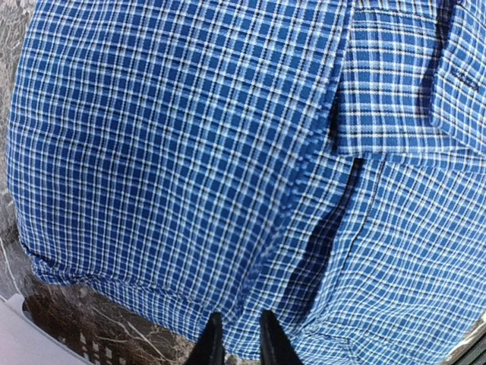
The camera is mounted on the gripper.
Q: How far do the arm's fingertips sit from the cloth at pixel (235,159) in inches?
A: 2.5in.
